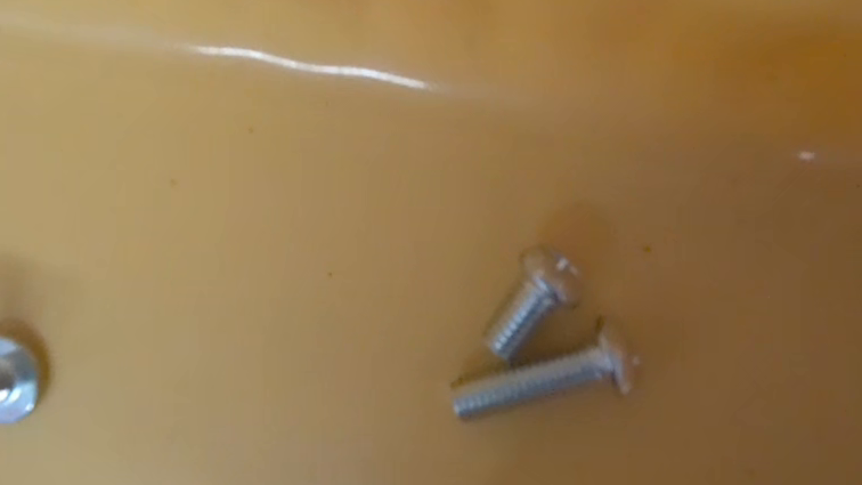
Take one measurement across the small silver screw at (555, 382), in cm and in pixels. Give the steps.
Actual span ≈ 2.1 cm
Endpoints: (472, 419), (628, 350)
Span in the image = √((628 − 472)² + (419 − 350)²) = 171 px
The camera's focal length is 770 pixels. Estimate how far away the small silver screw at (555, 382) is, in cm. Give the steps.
Depth = focal length × actual span ÷ span in the image = 770 × 2.1 ÷ 171 = 9.5 cm
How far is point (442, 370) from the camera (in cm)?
10.1
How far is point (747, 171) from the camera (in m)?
0.091
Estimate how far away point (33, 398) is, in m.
0.107
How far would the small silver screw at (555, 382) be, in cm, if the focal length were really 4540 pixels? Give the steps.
Depth = focal length × actual span ÷ span in the image = 4540 × 2.1 ÷ 171 = 55.8 cm
